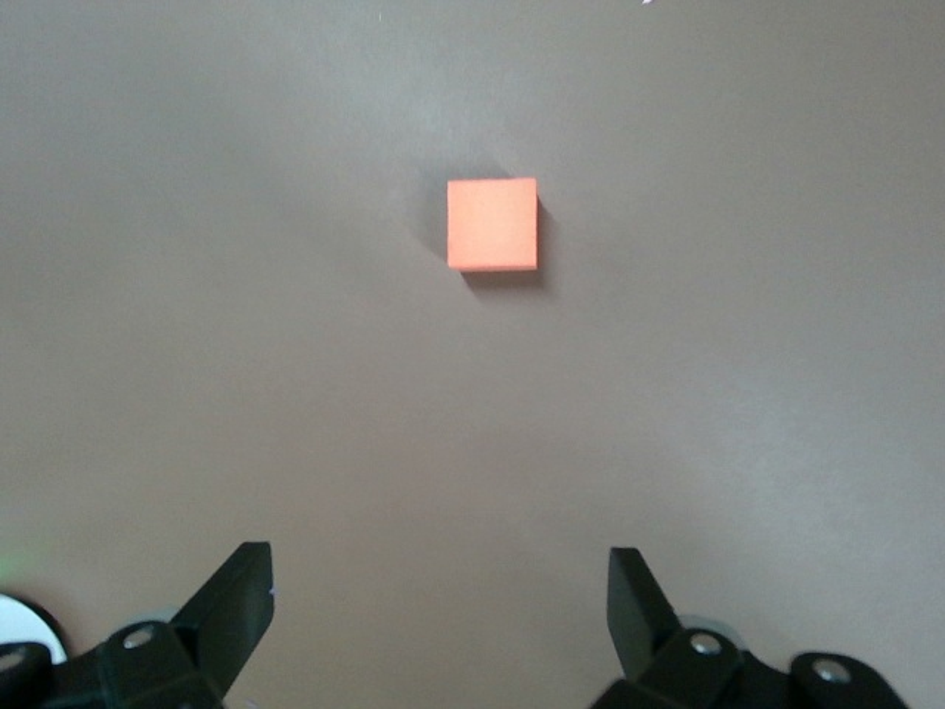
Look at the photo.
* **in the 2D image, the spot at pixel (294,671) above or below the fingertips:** Below.
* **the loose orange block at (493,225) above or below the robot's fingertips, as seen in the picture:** Above.
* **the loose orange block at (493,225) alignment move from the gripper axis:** 0.022 meters to the right, 0.136 meters up.
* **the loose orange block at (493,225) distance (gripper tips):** 0.283 meters.
